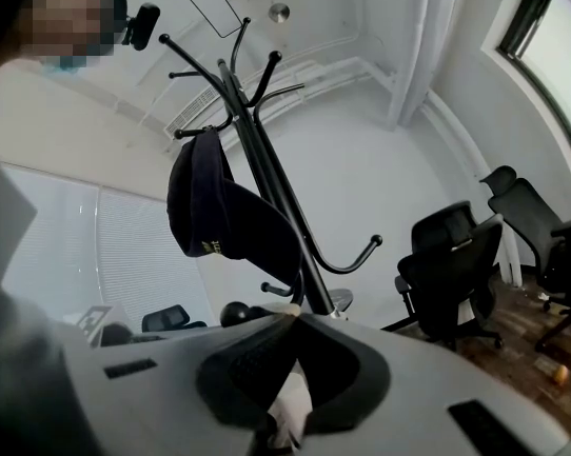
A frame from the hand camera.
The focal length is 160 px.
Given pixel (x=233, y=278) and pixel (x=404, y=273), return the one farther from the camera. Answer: pixel (x=233, y=278)
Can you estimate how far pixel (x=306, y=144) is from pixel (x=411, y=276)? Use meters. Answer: 1.72
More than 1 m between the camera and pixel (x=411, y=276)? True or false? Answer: false
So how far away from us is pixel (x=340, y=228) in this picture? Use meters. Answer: 1.52
